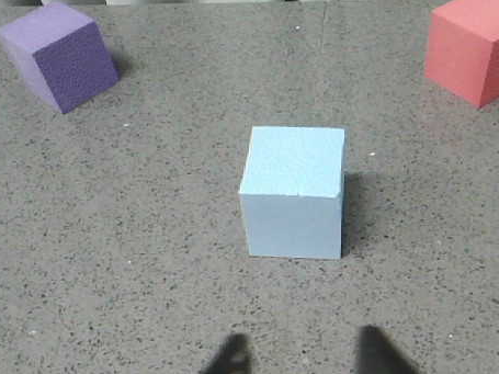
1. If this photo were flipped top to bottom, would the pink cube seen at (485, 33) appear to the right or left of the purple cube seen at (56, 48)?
right
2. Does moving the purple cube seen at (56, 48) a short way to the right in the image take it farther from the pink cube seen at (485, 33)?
no
